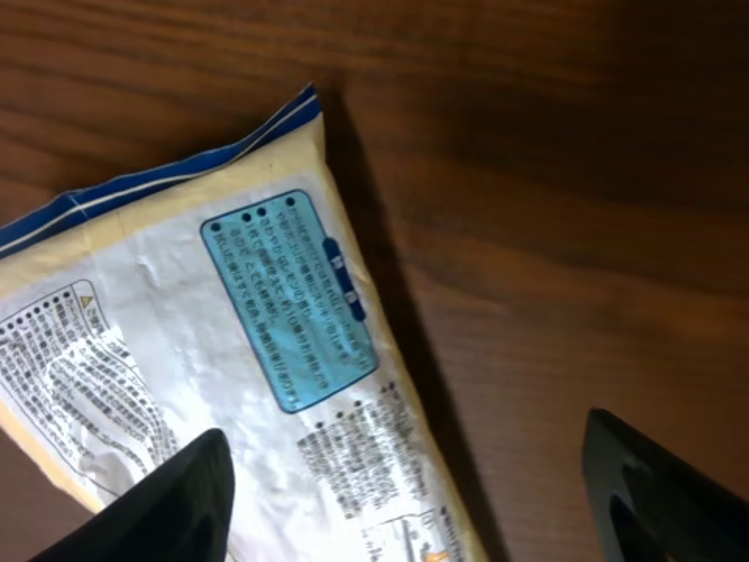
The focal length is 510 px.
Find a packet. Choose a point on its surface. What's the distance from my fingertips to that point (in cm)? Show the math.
Where the fingertips would meet: at (390, 465), depth ≈ 9.5 cm
Packet: at (158, 314), depth ≈ 13.9 cm
Forward = object depth − fingertip depth = 13.9 − 9.5 = 4.4 cm
Right of the fingertips ≈ -6.4 cm
Down from the fingertips ≈ -2.5 cm
Distance = √(forward² + right² + down²) = √(4.4² + (-6.4)² + (-2.5)²) = 8.2 cm
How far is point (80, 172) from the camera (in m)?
0.185
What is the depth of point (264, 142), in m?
0.149
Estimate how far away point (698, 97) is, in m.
0.172
